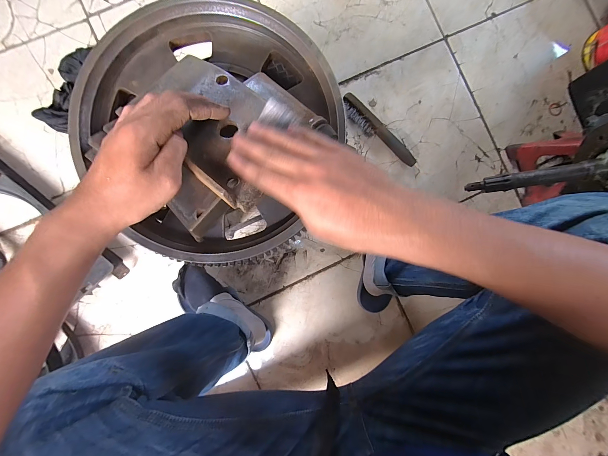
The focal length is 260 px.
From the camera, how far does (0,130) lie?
609 mm

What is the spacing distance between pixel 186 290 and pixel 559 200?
2.102ft

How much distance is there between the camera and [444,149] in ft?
2.16

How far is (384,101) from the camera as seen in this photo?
656mm

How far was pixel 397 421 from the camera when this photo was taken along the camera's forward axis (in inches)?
13.11

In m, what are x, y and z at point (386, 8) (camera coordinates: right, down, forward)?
(0.206, -0.550, 0.651)

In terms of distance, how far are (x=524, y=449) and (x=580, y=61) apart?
0.99 meters

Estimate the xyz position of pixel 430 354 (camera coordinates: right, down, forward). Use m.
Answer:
(0.159, 0.159, 0.327)

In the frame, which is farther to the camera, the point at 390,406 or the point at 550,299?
the point at 390,406

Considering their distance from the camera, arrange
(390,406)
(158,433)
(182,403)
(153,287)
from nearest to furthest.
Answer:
1. (158,433)
2. (182,403)
3. (390,406)
4. (153,287)

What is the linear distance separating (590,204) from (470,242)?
0.17m

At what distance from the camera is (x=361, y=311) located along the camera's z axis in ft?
2.14

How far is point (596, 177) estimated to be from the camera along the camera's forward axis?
15.00 inches

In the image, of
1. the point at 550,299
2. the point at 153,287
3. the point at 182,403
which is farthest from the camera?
the point at 153,287

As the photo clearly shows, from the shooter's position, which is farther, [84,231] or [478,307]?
[478,307]

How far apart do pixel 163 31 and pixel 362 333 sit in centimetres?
68.2

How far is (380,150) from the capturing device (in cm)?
65.3

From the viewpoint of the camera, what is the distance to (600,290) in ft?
0.53

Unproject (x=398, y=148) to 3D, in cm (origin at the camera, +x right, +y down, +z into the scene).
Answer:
(23.3, -19.8, 64.2)

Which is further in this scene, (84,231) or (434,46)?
(434,46)

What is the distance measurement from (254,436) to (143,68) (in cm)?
45.5

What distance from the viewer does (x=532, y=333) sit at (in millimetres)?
246
